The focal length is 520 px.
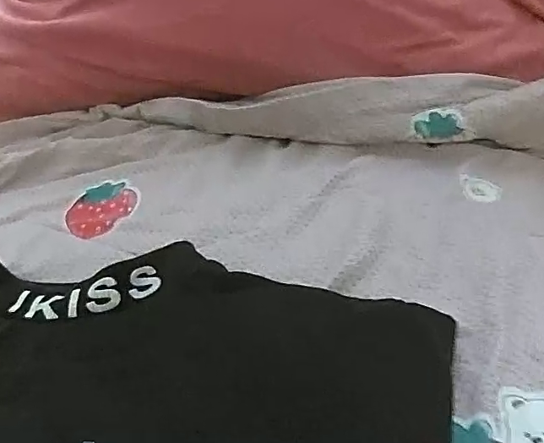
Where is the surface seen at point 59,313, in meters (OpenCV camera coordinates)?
(-0.119, 0.048, 0.270)

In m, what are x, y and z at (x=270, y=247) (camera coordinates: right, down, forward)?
(-0.001, 0.016, 0.315)

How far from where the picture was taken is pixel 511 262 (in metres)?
0.28

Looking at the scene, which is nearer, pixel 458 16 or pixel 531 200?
pixel 531 200

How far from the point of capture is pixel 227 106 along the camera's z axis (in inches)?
17.08

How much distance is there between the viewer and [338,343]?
0.23 metres

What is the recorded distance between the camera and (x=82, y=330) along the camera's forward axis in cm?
25.8

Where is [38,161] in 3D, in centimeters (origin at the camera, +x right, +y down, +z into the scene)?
(-20.7, -6.0, 43.3)

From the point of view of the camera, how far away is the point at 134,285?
0.28 metres

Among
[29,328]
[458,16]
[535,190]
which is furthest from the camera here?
[458,16]

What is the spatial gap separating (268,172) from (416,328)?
19.6cm

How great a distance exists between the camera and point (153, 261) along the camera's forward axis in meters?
0.29

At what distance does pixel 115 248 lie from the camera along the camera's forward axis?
33.4 centimetres

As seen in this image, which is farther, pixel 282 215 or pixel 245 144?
pixel 245 144

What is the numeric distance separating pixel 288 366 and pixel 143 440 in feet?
0.23

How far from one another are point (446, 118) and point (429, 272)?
0.15 meters

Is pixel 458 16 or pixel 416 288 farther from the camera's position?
pixel 458 16

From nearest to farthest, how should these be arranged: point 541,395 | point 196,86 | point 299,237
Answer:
point 541,395 < point 299,237 < point 196,86

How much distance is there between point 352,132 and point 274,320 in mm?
204

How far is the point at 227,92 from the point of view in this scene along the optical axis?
0.45 meters

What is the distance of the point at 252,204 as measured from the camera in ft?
1.17

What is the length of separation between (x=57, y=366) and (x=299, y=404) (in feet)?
0.41

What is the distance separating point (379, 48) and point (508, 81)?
10.9 cm
